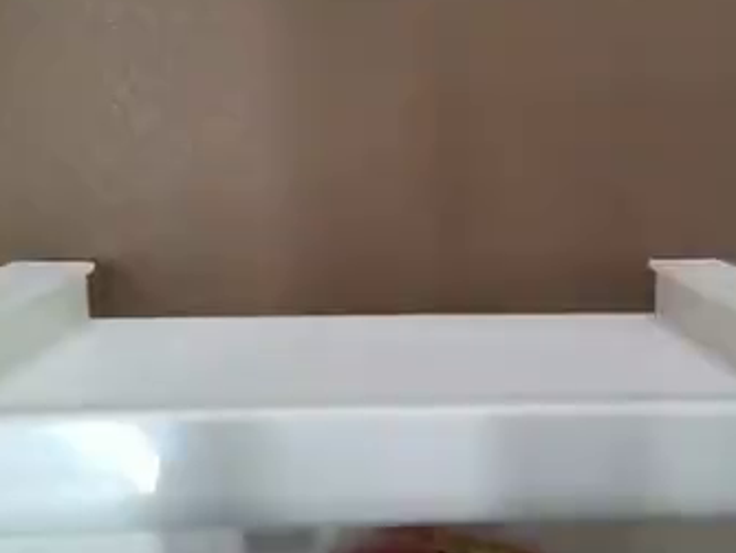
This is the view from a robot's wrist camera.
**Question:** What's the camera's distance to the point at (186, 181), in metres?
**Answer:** roughly 0.19 m

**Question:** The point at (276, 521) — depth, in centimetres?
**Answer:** roughly 8 cm

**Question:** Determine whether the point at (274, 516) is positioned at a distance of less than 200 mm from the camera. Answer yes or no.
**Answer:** yes

